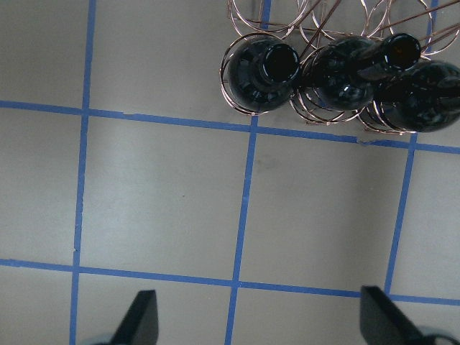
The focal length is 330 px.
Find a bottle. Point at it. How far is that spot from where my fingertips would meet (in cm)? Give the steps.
Where the fingertips would meet: at (256, 292), depth ≈ 16.0 cm
Bottle: at (264, 67), depth ≈ 23.2 cm
Ahead = object depth − fingertip depth = 23.2 − 16.0 = 7.2 cm
Right of the fingertips ≈ 1.1 cm
Down from the fingertips ≈ -13.0 cm
Straight-line distance = √(ahead² + right² + down²) = √(7.2² + 1.1² + (-13.0)²) = 14.9 cm
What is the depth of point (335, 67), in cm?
31.5
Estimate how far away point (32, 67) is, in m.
0.47
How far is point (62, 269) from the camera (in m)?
0.51
